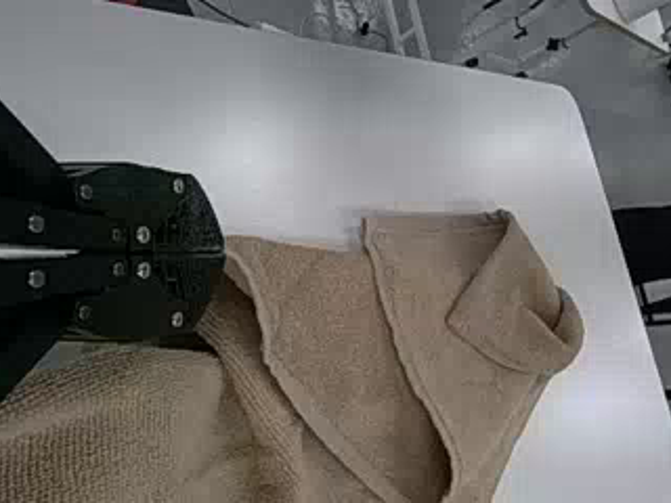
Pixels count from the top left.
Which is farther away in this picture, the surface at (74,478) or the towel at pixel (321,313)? Probably the towel at pixel (321,313).
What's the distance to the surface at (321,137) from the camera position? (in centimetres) 32.2 centimetres, roughly.
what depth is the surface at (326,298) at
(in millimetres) It's 292 millimetres away.
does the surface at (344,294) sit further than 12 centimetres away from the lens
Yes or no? yes
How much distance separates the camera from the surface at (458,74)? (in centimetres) The depth is 44.1 centimetres.
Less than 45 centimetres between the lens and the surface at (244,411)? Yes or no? yes
